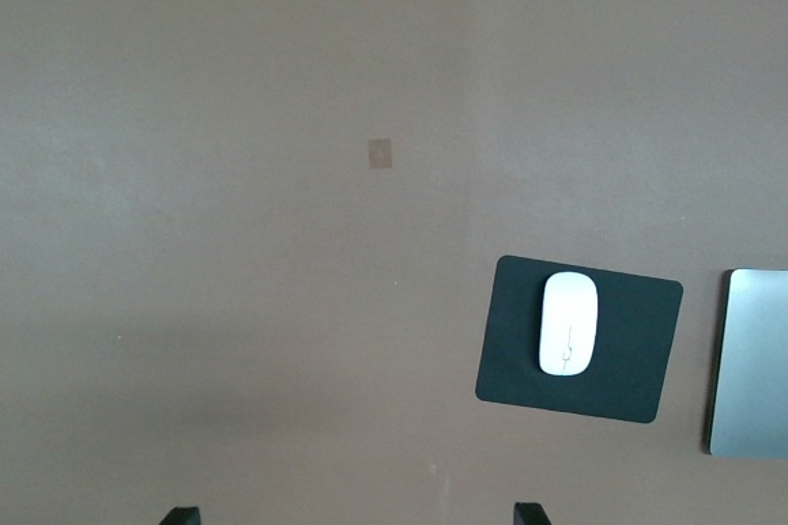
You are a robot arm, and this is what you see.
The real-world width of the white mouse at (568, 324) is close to fifty-nine millimetres.
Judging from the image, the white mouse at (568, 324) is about one hundred twelve millimetres long.
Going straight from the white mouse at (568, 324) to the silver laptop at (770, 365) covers two hundred thirty-eight millimetres.
